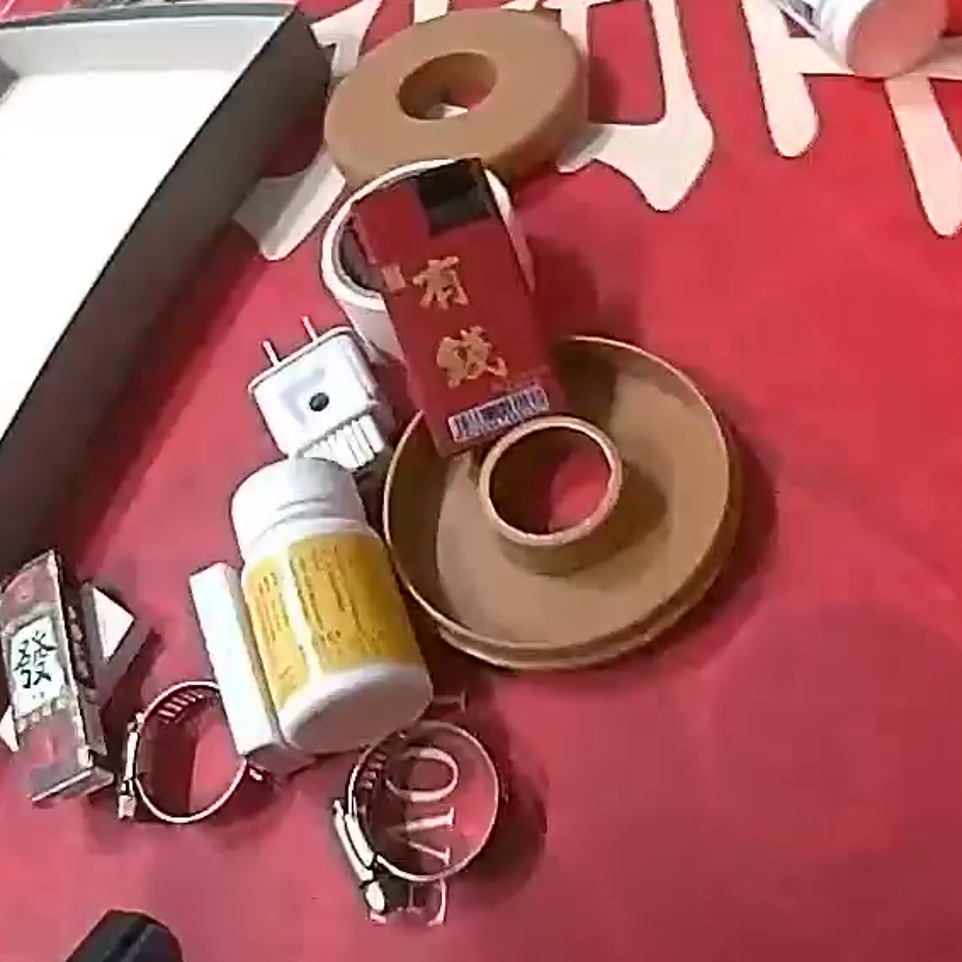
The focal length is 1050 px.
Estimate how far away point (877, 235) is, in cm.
26.7
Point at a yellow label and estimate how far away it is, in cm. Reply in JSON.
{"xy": [325, 604], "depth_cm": 21.8}
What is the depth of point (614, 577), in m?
0.242
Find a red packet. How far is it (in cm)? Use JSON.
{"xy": [429, 228], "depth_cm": 23.3}
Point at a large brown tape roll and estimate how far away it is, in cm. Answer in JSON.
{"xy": [466, 82], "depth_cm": 30.9}
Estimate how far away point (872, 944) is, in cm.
20.8
